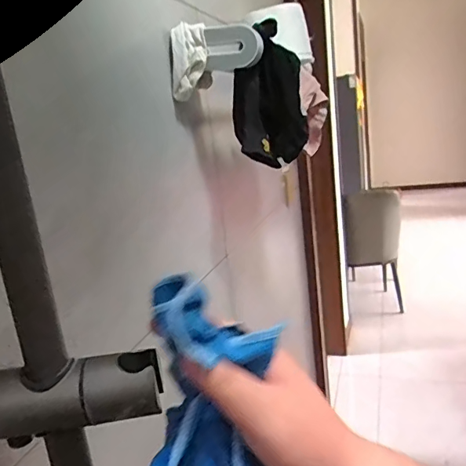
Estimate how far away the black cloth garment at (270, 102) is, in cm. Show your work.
Edge pixels: (258, 23), (275, 168)
Actual size ~ 19.9 cm
Apparent size = sqrt((275 - 258)**2 + (168 - 23)**2) = 146 px
Focal length ~ 450 px
Distance from the camera = focal length * actual size / apparent size = 450 * 19.9 / 146 = 61.3 cm
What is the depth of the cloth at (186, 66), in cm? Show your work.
Edge pixels: (182, 21), (185, 101)
Actual size ~ 10.5 cm
Apparent size = sqrt((185 - 182)**2 + (101 - 21)**2) = 80 px
Distance from the camera = focal length * actual size / apparent size = 450 * 10.5 / 80 = 59.1 cm
